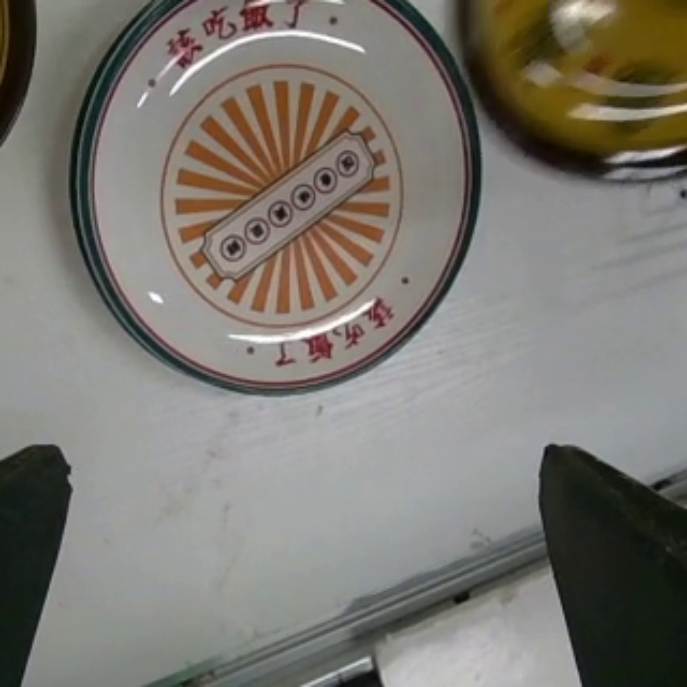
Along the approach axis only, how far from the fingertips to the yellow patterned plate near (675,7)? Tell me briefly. Around 131 millimeters forward.
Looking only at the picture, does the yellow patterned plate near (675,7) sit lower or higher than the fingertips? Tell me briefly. The yellow patterned plate near (675,7) is higher in the picture.
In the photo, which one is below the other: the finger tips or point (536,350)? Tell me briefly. In the photo, the finger tips are below point (536,350).
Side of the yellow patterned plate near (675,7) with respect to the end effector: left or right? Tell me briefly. Looks like right.
